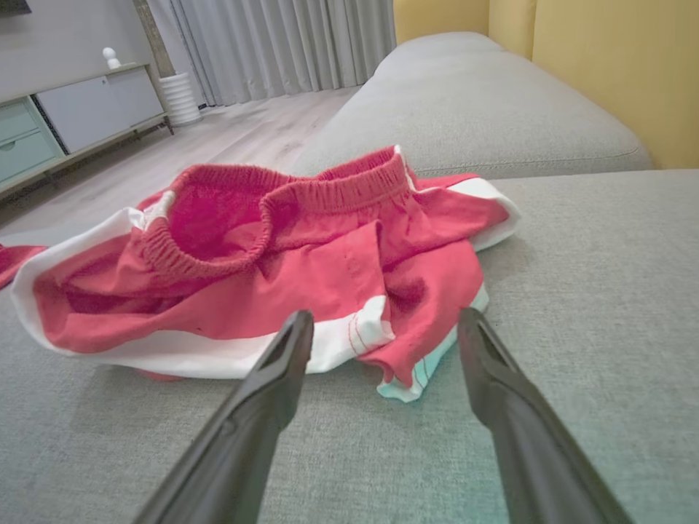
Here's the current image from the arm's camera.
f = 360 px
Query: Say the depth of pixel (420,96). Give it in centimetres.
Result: 73.4
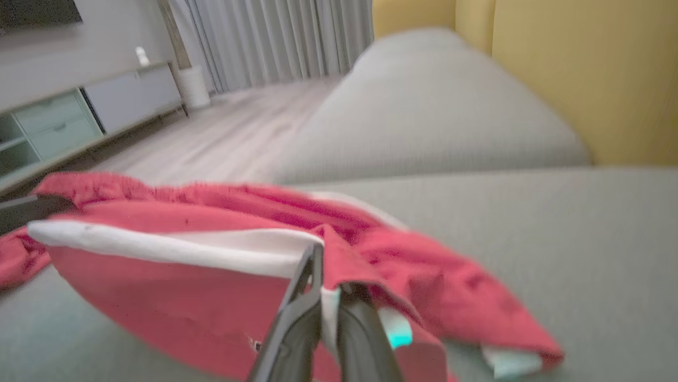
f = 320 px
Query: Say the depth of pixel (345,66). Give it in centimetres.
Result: 353.8
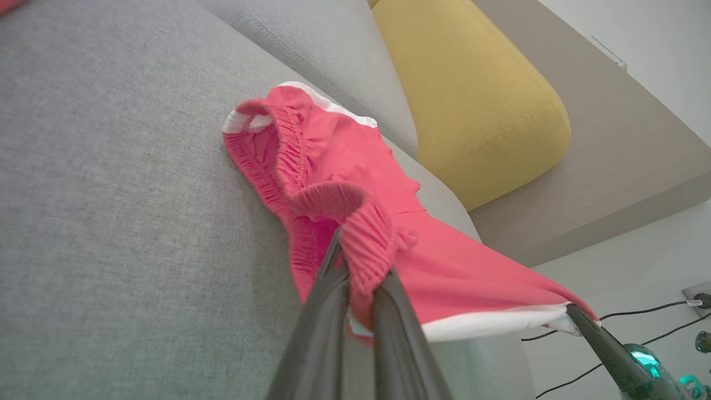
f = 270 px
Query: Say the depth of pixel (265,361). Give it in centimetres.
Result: 16.3
